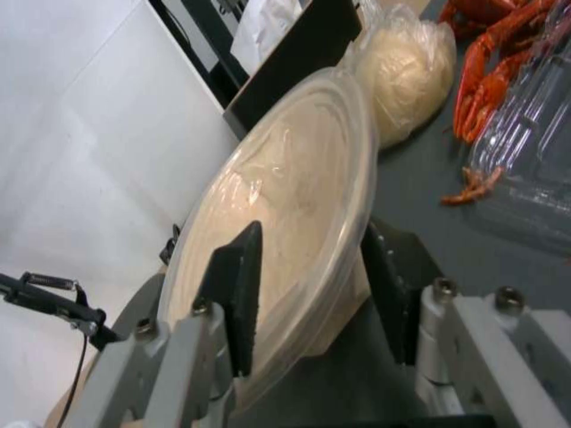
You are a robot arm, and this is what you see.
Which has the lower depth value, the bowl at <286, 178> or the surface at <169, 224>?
the bowl at <286, 178>
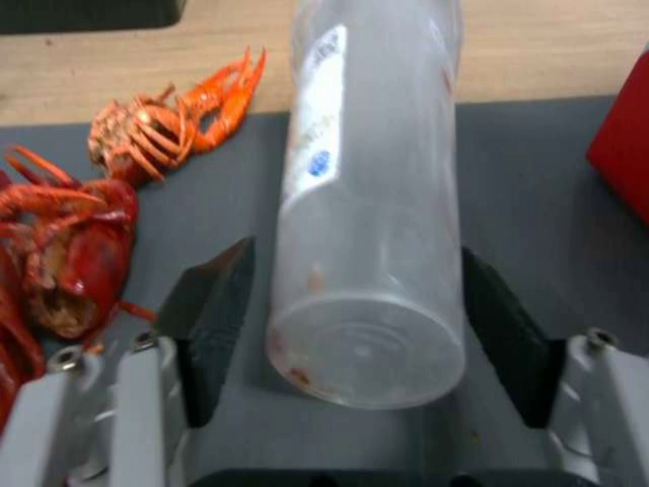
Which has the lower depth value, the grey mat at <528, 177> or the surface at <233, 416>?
the surface at <233, 416>
